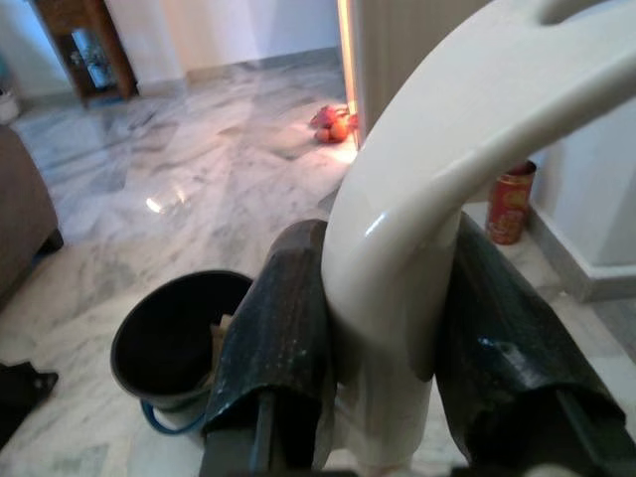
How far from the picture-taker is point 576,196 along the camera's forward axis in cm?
94.8

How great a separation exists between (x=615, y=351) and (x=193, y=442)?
3.039 feet

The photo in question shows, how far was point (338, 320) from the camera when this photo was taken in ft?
0.209

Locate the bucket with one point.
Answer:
[173, 348]

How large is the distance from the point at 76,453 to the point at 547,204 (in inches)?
50.45

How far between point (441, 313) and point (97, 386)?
1135 mm

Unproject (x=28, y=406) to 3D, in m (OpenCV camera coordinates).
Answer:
(-0.684, 0.412, 0.948)

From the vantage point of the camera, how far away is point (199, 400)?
0.624 meters

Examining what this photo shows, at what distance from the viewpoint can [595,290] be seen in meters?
0.925

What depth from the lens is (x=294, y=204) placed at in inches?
57.90

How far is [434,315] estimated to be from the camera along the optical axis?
0.208 feet

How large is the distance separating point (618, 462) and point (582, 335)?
39.65 inches

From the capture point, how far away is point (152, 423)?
69.6 centimetres

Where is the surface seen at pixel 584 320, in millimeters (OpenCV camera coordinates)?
(619, 205, 935)

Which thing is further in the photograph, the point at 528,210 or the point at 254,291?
the point at 528,210

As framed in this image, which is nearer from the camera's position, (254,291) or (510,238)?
(254,291)

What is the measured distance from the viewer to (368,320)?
61 mm

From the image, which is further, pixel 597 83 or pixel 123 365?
pixel 123 365
